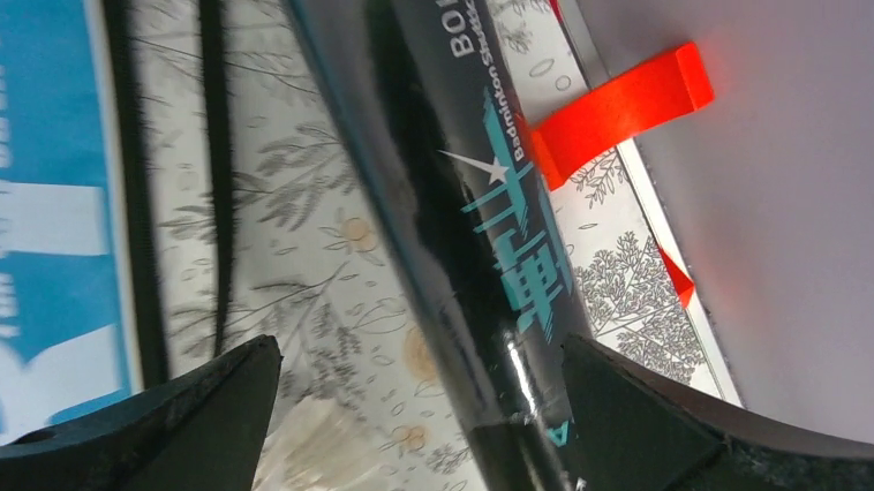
Forward distance along the gripper's pointing direction, fingertips to the black tube seen at 405,58? Report lengths in millimeters. No need to be exact.
Answer: Roughly 66 millimetres
Estimate the straight-line distance from the gripper tips to the shuttlecock seen at 321,489. Report lengths in millimeters. No need to be exact.
Answer: Roughly 149 millimetres
Hey, is the hand aimed at the black tube seen at 405,58 to within about 30 millimetres? Answer yes or no.
Answer: No
